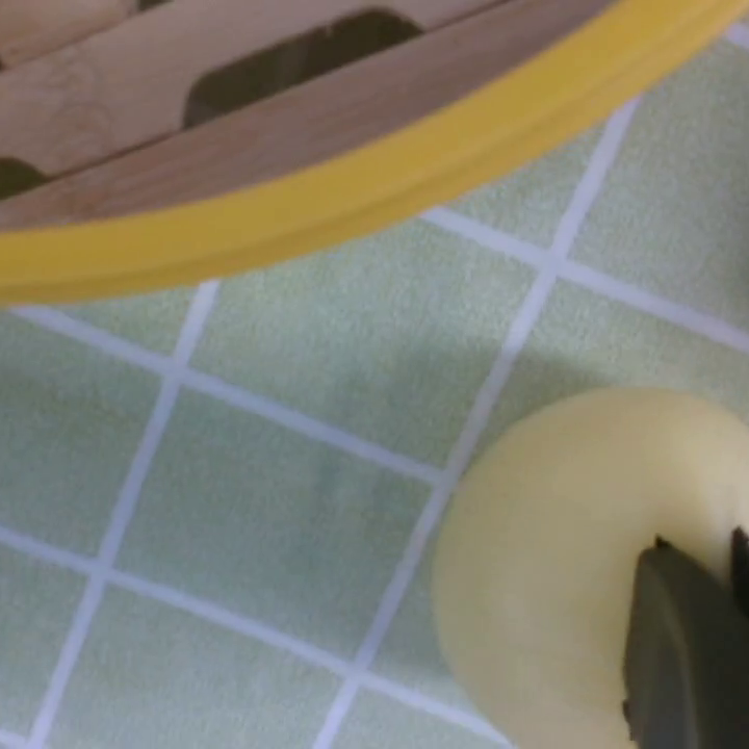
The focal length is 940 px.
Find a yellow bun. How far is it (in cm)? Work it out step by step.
Pixel: (628, 466)
Opposite edges: (467, 690), (739, 420)
Size in pixels = sqrt((739 - 467)^2 + (690 - 420)^2) = 383 px
Physical size: about 5.8 cm
Distance = focal length * physical size / size in pixels = 940 * 5.8 / 383 = 14.2 cm
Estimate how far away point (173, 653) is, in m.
0.17
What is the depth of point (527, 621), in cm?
13.6
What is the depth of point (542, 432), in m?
0.14
